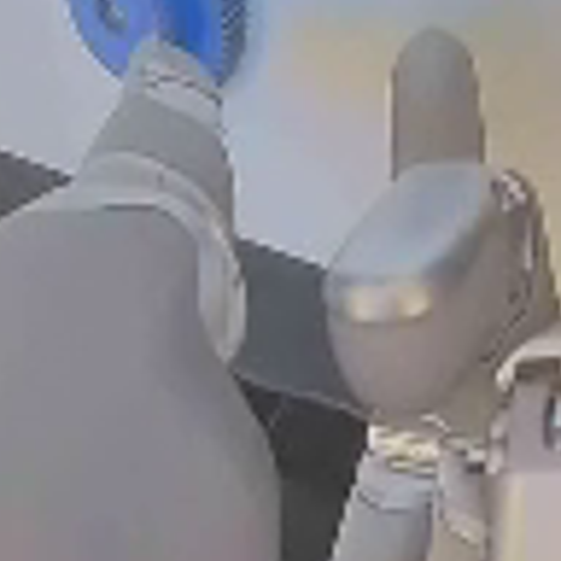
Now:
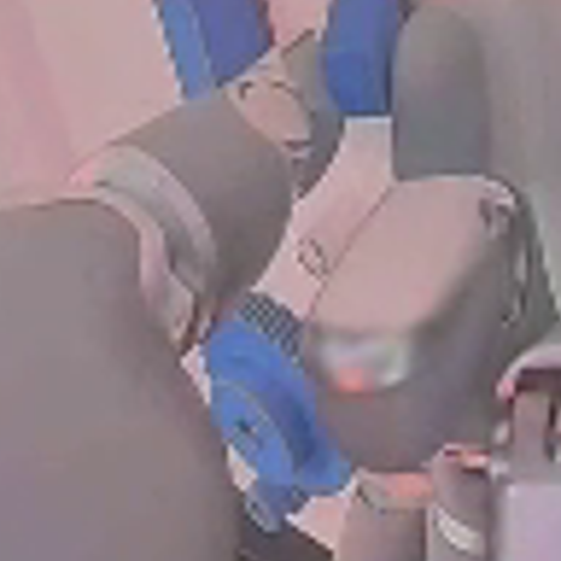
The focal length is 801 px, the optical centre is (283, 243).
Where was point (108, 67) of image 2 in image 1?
out of view
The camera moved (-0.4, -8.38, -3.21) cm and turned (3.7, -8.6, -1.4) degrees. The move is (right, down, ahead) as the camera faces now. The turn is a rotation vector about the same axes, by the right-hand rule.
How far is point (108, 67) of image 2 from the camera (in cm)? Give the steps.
Match in image 1: out of view, so can't triangulate
Depth ≈ 22.8 cm
